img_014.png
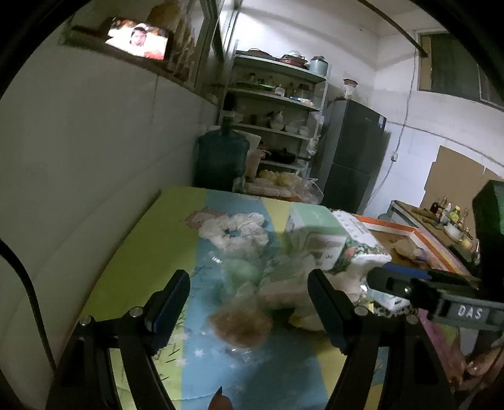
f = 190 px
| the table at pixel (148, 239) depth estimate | 26.5 cm |
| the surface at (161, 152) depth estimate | 40.9 cm |
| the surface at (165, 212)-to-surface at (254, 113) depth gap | 155.3 cm |
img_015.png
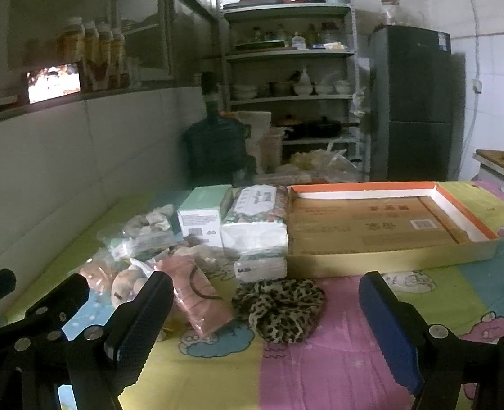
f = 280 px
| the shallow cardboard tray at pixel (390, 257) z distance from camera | 29.0 cm |
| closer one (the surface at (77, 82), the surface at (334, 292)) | the surface at (334, 292) |
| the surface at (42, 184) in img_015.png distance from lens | 39.7 cm |
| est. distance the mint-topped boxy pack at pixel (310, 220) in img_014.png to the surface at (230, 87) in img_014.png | 181.3 cm |
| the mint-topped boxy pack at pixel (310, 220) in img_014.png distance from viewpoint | 26.3 cm |
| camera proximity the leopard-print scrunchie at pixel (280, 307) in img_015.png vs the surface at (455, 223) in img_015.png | the leopard-print scrunchie at pixel (280, 307) in img_015.png |
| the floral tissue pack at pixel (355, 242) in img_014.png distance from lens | 24.6 cm |
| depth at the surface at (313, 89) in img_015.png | 193.3 cm |
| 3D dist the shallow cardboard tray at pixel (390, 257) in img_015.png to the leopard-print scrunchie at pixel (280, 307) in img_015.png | 14.1 cm |
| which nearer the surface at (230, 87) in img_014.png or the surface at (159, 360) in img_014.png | the surface at (159, 360) in img_014.png |
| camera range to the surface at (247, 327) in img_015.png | 26.1 cm |
